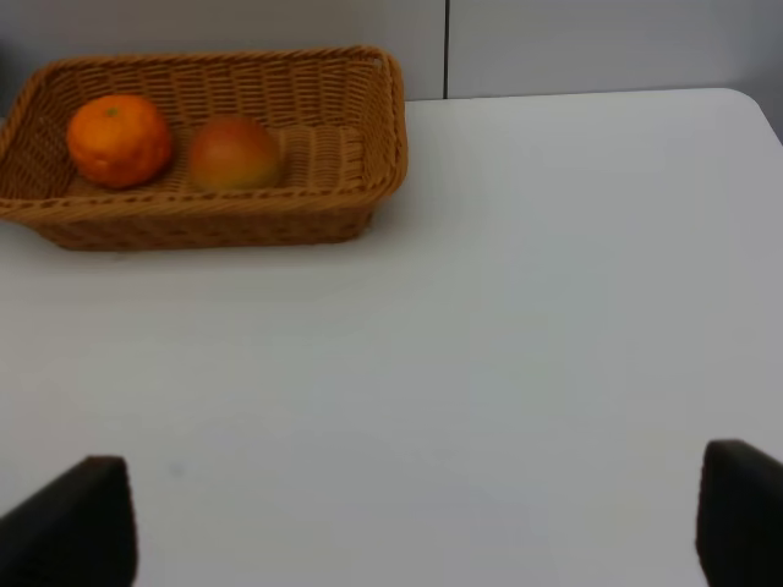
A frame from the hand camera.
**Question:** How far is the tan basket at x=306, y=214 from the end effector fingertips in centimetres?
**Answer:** 37.7

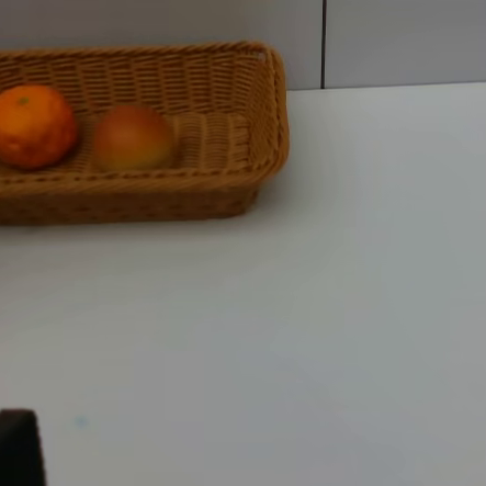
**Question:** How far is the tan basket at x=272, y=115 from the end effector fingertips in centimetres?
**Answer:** 42.8

